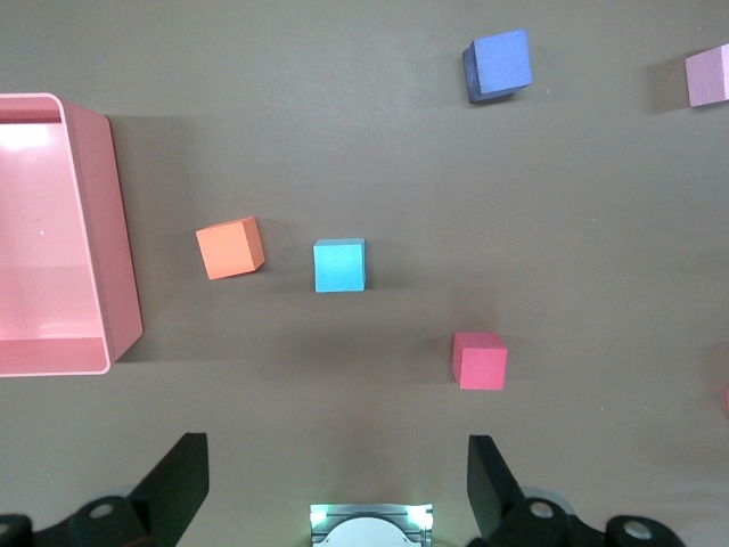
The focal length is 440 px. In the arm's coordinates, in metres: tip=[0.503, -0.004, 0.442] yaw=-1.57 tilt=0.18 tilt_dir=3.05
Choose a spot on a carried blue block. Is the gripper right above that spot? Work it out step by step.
Carried blue block: at (337, 256)
Spot straight below the gripper: (364, 243)
Gap right in the image ≈ -0.033 m
Gap up in the image ≈ -0.013 m
Image right, in the arm's axes = (cos(yaw), sin(yaw)) = (cos(-1.57), sin(-1.57)) = (0.001, -1.000)
Image up, in the arm's axes = (-sin(yaw), cos(yaw)) = (1.000, 0.001)
Move = gap right × image right + gap up × image up = -0.033 × (0.001, -1.000) + (-0.013) × (1.000, 0.001) = (-0.013, 0.033) m
New position = tip + move = (0.503, -0.004) + (-0.013, 0.033) = (0.490, 0.029) m
Distance to move = √((-0.013)² + 0.033²) = 0.035 m
Lined up (within 0.02 m)? 0.035 ≥ 0.02, so no
